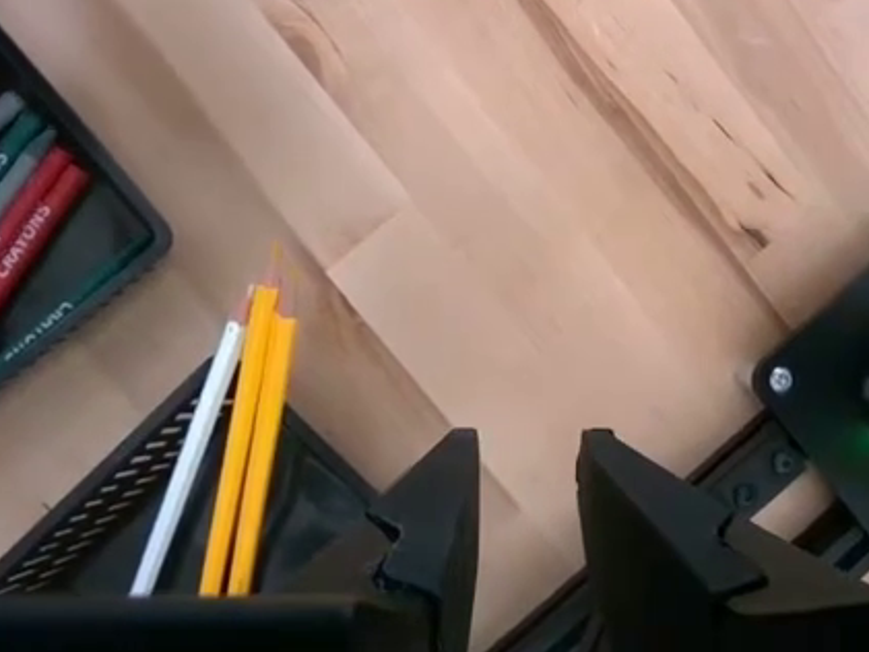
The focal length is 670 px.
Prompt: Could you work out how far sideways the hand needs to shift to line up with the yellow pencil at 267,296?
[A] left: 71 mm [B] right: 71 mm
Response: A

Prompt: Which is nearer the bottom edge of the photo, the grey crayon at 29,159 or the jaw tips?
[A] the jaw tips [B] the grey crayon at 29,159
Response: A

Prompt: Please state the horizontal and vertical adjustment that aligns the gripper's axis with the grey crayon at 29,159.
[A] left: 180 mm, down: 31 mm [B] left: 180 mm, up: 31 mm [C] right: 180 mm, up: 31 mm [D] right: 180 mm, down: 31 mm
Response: B

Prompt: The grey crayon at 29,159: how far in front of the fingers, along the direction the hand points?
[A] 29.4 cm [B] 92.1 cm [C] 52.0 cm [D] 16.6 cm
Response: D

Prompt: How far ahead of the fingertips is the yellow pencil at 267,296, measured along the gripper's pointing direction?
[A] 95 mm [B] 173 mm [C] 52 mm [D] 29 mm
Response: A

